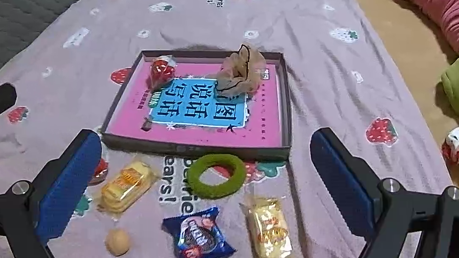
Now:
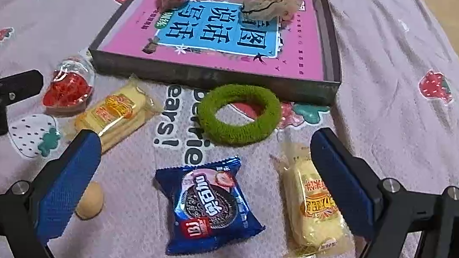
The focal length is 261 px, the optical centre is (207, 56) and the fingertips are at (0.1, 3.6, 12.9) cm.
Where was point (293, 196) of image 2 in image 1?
[254, 230]
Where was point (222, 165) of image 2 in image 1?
[206, 213]
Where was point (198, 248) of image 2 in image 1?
out of view
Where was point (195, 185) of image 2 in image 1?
[189, 227]
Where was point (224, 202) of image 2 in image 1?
[208, 236]
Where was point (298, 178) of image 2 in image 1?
[256, 218]
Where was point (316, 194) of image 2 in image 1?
[268, 228]
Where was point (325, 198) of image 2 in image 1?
[276, 231]
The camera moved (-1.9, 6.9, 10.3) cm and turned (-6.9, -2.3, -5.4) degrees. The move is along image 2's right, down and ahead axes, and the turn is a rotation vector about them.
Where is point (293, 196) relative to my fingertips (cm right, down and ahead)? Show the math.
In image 1: (254, 230)
Lens distortion: too large to triangulate
Depth ≈ 17.3 cm
Right of the camera ≈ 6.7 cm
Down from the camera ≈ 10.8 cm
From the fingertips = (right, down, depth) − fingertips = (6.7, 10.8, 17.3) − (0.1, 3.6, 12.9) = (6.6, 7.2, 4.4) cm
Would closing now pinch that exact spot? no
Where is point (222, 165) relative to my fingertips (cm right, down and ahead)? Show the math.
In image 1: (206, 213)
Lens distortion: too large to triangulate
Depth ≈ 19.6 cm
Right of the camera ≈ 1.2 cm
Down from the camera ≈ 8.8 cm
From the fingertips = (right, down, depth) − fingertips = (1.2, 8.8, 19.6) − (0.1, 3.6, 12.9) = (1.1, 5.2, 6.7) cm
Would closing now pinch that exact spot? no
